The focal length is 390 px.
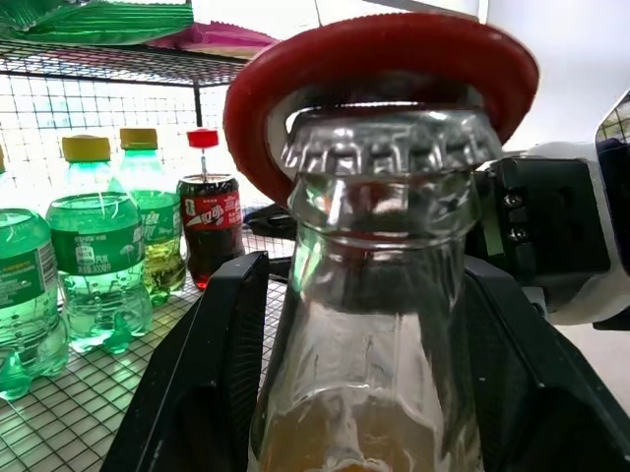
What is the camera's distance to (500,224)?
12.4cm

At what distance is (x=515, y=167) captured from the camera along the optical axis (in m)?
0.119

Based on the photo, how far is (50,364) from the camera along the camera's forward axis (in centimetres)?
26.6

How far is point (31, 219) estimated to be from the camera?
0.250m

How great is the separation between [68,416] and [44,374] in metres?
0.046

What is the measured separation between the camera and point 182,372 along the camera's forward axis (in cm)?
6.1

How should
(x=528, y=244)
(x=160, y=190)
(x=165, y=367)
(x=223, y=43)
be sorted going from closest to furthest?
(x=165, y=367)
(x=528, y=244)
(x=223, y=43)
(x=160, y=190)

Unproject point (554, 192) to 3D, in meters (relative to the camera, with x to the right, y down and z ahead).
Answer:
(0.073, -0.013, 0.119)

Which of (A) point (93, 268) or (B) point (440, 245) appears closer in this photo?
(B) point (440, 245)

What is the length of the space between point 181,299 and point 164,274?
35 millimetres

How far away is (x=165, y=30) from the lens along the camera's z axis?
0.202m

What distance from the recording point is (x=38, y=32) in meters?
0.168

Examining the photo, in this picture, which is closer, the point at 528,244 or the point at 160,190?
the point at 528,244

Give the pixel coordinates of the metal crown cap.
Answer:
(392, 147)

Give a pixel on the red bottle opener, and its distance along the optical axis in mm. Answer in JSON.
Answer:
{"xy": [378, 59], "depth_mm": 58}

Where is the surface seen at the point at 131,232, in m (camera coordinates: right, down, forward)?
(-0.135, -0.002, 0.284)

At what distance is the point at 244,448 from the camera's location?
7.2 centimetres

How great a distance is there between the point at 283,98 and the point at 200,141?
32.7 cm

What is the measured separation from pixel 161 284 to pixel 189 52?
208 mm
